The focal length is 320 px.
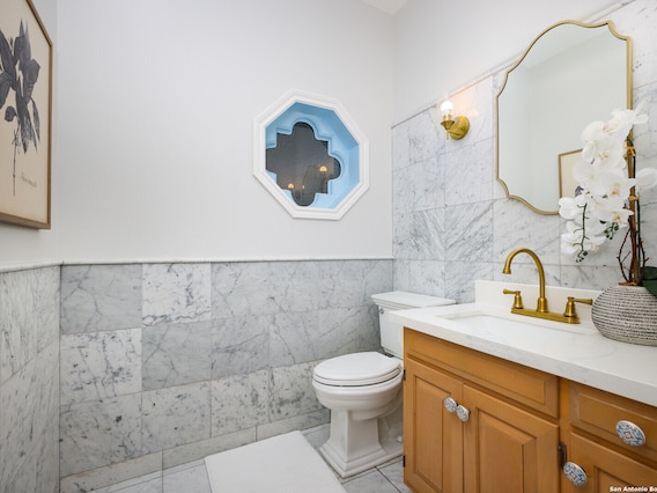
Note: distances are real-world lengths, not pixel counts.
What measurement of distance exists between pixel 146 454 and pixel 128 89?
1.91 meters

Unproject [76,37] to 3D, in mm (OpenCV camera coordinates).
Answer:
(-1242, -1034, 1653)

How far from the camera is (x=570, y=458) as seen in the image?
845mm

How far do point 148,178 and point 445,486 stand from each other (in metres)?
1.98

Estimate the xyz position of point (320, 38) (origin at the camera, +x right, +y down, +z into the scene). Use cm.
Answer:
(-5, -143, 224)

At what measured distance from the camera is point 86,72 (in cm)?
167

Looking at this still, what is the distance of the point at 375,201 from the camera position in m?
2.39

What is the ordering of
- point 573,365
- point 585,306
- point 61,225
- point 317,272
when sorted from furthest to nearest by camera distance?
point 317,272
point 61,225
point 585,306
point 573,365

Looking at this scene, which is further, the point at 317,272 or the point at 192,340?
the point at 317,272

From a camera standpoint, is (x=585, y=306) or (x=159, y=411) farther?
(x=159, y=411)

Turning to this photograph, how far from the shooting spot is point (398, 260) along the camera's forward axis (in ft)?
7.87

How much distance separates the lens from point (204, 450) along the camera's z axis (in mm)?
1848

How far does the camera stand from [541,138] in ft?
4.85

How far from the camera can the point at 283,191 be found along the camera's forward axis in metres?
2.10

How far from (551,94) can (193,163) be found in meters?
1.84

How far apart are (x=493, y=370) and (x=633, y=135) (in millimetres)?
1025

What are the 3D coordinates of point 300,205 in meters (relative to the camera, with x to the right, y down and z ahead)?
(-0.19, -0.27, 2.17)

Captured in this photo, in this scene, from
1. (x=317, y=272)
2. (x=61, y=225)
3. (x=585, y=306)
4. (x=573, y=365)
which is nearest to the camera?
(x=573, y=365)

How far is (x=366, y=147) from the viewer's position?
2.35 m

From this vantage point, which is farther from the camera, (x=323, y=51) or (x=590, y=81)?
(x=323, y=51)

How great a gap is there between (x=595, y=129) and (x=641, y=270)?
0.51 meters

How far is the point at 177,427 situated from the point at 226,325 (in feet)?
1.91

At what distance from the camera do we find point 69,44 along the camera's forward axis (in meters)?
1.64
